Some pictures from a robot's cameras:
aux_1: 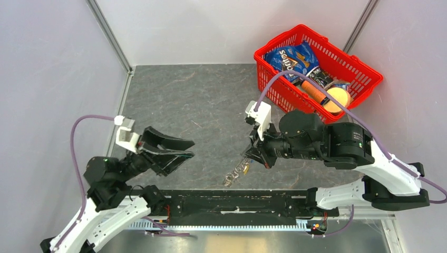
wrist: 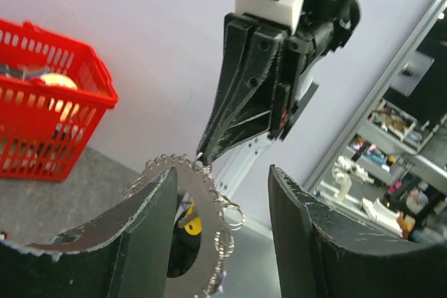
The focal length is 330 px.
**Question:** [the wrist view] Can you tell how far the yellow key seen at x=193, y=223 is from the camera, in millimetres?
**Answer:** 297

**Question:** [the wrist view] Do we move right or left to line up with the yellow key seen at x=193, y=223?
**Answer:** left

